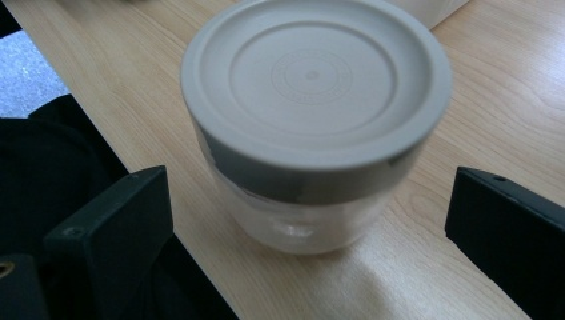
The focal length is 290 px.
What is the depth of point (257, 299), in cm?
13.0
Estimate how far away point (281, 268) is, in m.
0.137
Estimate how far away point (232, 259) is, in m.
0.140
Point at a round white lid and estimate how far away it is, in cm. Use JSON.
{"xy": [316, 76], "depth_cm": 9.2}
